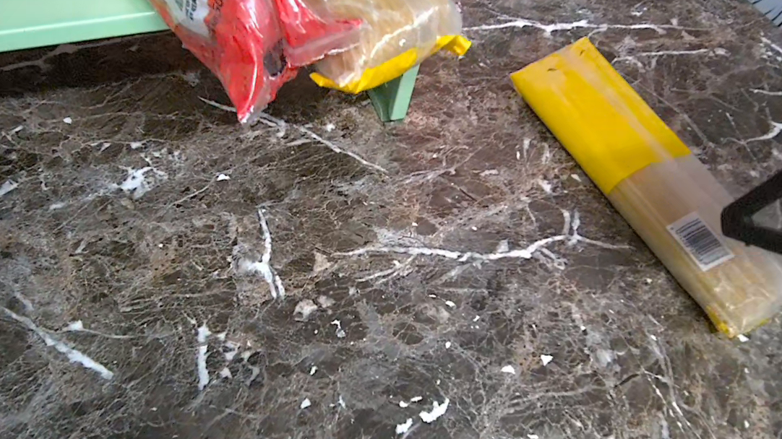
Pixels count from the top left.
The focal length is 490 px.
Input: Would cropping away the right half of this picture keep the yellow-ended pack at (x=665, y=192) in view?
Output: no
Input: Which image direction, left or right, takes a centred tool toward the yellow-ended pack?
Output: right
